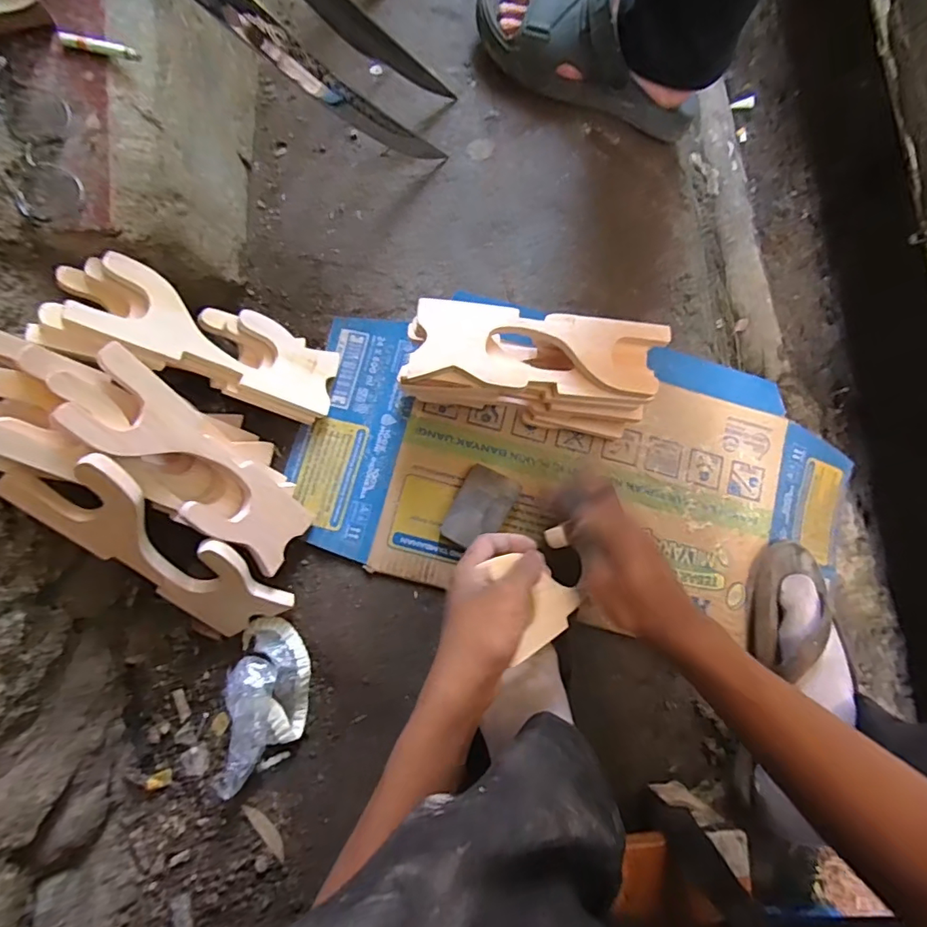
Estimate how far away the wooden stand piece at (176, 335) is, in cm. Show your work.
Opposite edges: (40, 307), (330, 403)
Physical span: about 28.5 cm
Span in the image = sqrt((330 - 40)^2 + (403 - 307)^2) = 305 px
Focal length: about 520 px
Depth = focal length * physical span / span in the image = 520 * 28.5 / 305 = 48.6 cm
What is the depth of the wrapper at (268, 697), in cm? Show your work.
Opposite edges: (253, 619), (238, 792)
Physical span: about 16.3 cm
Span in the image = sqrt((253 - 238)^2 + (792 - 619)^2) = 174 px
Depth = focal length * physical span / span in the image = 520 * 16.3 / 174 = 48.7 cm
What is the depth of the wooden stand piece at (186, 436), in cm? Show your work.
Opposite edges: (57, 407), (284, 559)
Physical span: about 23.5 cm
Span in the image = sqrt((284 - 57)^2 + (559 - 407)^2) = 273 px
Depth = focal length * physical span / span in the image = 520 * 23.5 / 273 = 44.8 cm
